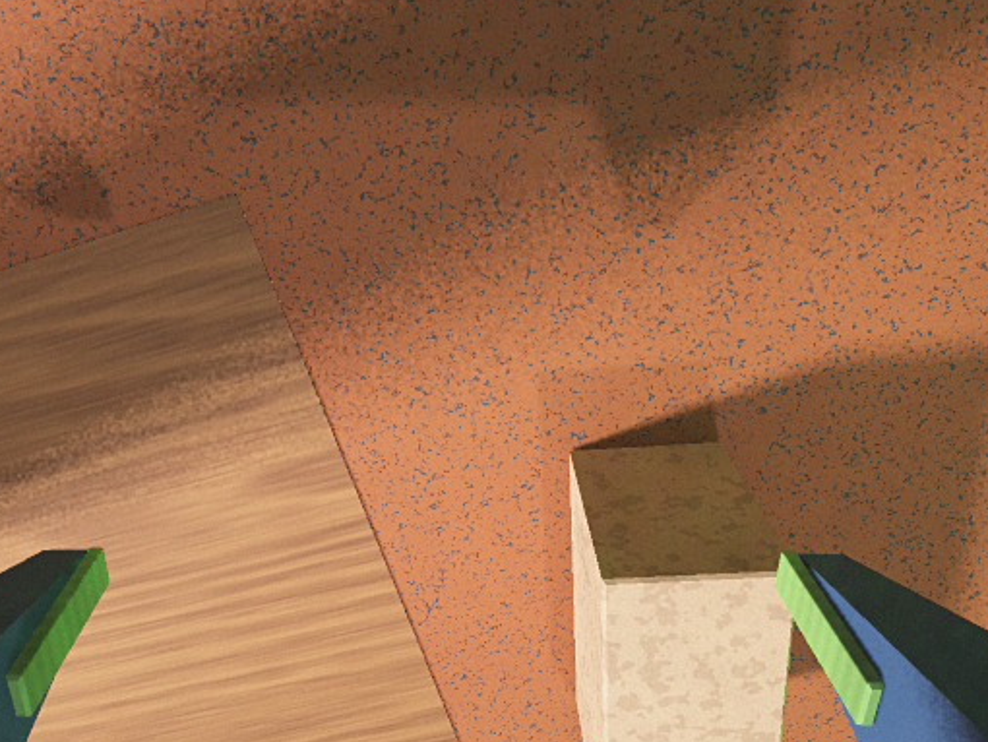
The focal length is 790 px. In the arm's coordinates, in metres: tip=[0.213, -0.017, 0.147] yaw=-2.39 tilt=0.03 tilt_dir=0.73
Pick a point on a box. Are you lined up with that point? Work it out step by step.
Box: pixel (677, 632)
Where the gripper would land: (447, 363)
Offset right in the image ≈ 0.048 m
Offset up in the image ≈ -0.035 m
Image right, in the arm's axes = (cos(yaw), sin(yaw)) = (cos(-2.39), sin(-2.39)) = (-0.731, -0.683)
Image up, in the arm's axes = (-sin(yaw), cos(yaw)) = (0.683, -0.731)
Move = offset right × image right + offset up × image up = 0.048 × (-0.731, -0.683) + (-0.035) × (0.683, -0.731) = (-0.059, -0.007) m
Target = tip + move = (0.213, -0.017) + (-0.059, -0.007) = (0.154, -0.024) m
Distance to move = √((-0.059)² + (-0.007)²) = 0.059 m
Lined up (within 0.02 m)? 0.059 ≥ 0.02, so no
